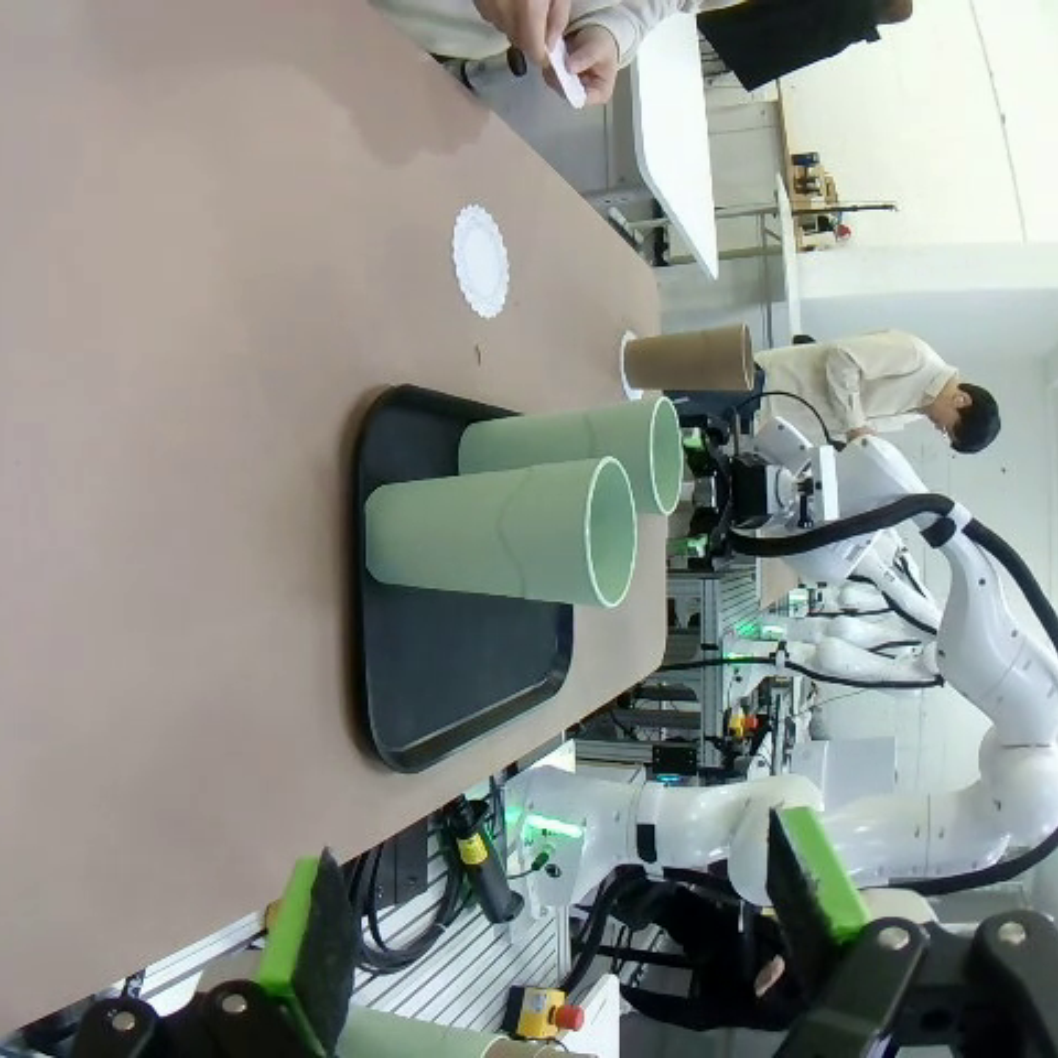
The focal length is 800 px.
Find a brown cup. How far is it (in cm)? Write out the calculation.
Pixel: (691, 355)
Endpoints: (622, 361), (752, 357)
Size in pixels = sqrt((752 - 622)**2 + (361 - 357)**2) = 130 px
True size ~ 16.6 cm
Depth = focal length * true size / size in pixels = 800 * 16.6 / 130 = 102.2 cm
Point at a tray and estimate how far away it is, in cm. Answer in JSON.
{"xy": [450, 642], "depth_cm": 60.7}
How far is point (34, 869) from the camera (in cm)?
26.6
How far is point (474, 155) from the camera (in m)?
0.613
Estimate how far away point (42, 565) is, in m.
0.282
